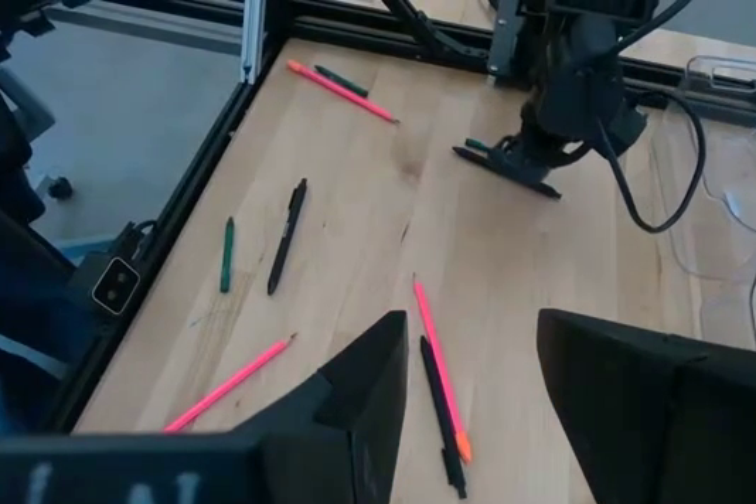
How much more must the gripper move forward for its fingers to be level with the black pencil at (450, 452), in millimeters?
217 mm
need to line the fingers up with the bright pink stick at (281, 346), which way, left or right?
left
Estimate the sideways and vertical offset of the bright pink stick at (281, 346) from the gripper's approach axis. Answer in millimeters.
159 mm left and 179 mm down
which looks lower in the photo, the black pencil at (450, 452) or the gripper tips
the black pencil at (450, 452)
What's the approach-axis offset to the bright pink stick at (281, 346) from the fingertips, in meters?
0.279 m
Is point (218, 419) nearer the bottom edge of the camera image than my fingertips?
yes
